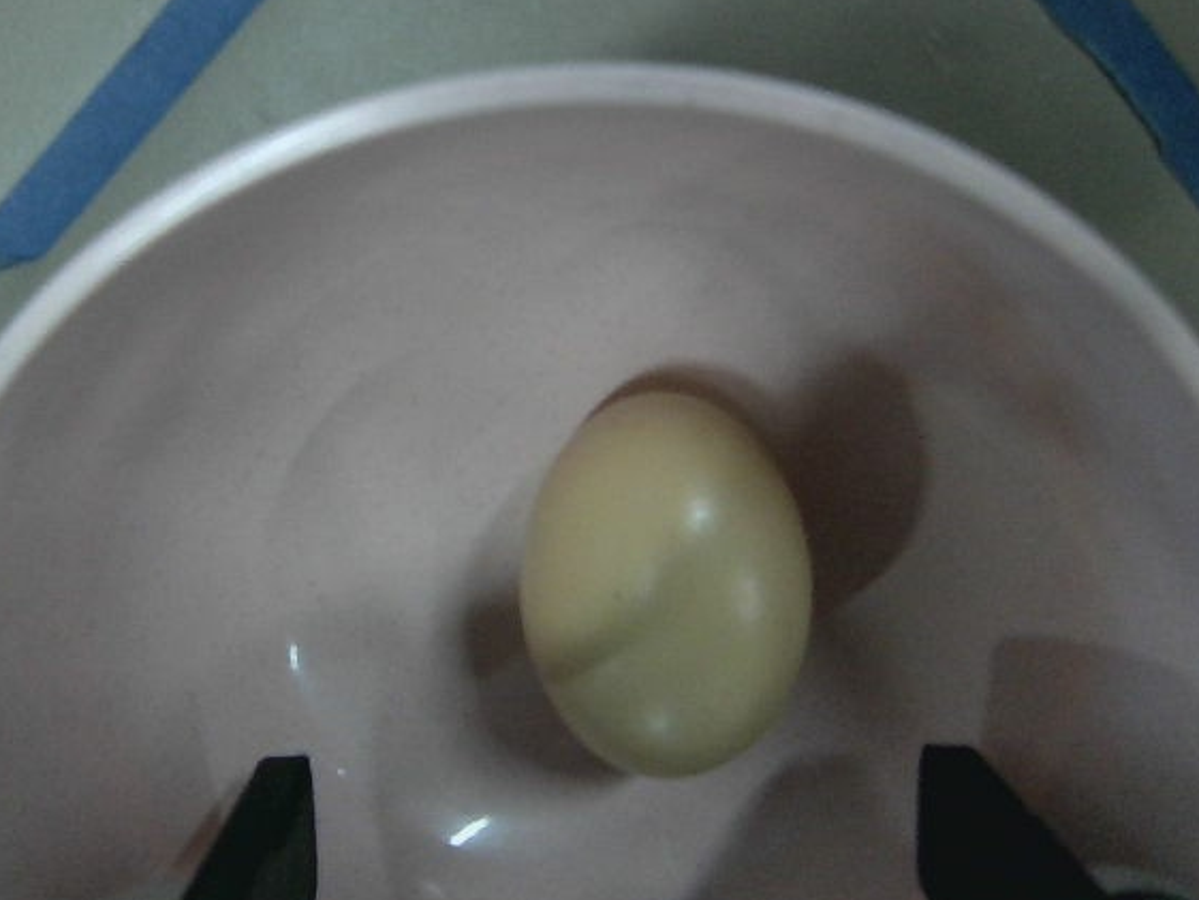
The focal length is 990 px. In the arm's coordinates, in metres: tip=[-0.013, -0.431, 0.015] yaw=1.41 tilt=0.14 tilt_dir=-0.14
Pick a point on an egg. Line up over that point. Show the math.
Egg: at (665, 569)
Going straight down, the gripper lands at: (603, 734)
Error right in the picture ≈ 0.007 m
Error up in the picture ≈ 0.042 m
Picture right, in the arm's axes = (cos(yaw), sin(yaw)) = (cos(1.41), sin(1.41)) = (0.160, 0.987)
Picture up, in the arm's axes = (-sin(yaw), cos(yaw)) = (-0.987, 0.160)
Move = error right * picture right + error up * picture up = 0.007 * (0.160, 0.987) + 0.042 * (-0.987, 0.160) = (-0.040, 0.014) m
Goal = tip + move = (-0.013, -0.431) + (-0.040, 0.014) = (-0.053, -0.417) m
Distance to move = sqrt((-0.040)^2 + 0.014^2) = 0.042 m
Lined up before moving (within 0.02 m)? 0.042 >= 0.02, so no
